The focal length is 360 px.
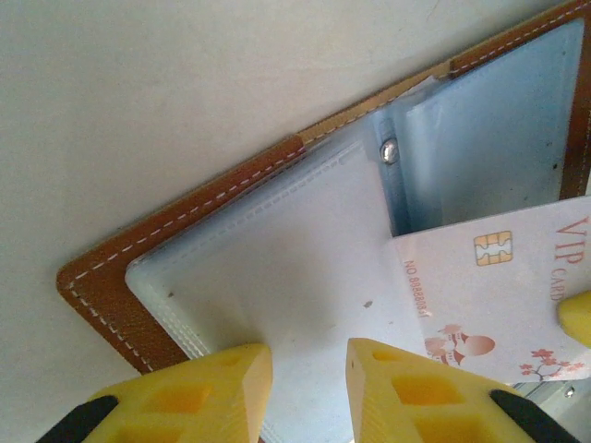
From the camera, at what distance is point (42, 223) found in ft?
0.216

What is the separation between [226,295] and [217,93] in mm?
44

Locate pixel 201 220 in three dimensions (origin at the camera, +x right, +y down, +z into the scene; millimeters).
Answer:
(-20, 0, 78)

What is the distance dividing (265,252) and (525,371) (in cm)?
10.4

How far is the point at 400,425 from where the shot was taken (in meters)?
0.054

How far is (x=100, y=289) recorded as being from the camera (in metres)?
0.074

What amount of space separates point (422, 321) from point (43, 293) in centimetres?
10.1

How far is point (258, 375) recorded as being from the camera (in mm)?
83

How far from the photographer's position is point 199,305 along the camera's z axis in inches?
3.20

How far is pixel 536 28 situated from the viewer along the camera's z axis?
0.099 meters

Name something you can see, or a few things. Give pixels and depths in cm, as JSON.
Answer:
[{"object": "open brown card holder", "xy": [176, 225], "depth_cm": 7.6}, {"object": "VIP credit card", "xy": [489, 295], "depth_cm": 10.3}]

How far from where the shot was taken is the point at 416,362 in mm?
74

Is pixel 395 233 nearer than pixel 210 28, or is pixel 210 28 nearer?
pixel 210 28

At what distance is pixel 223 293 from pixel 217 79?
46 millimetres

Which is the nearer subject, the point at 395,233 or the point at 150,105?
the point at 150,105

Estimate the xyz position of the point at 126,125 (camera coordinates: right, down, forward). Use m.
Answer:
(-0.031, -0.017, 0.066)

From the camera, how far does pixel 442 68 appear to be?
92mm
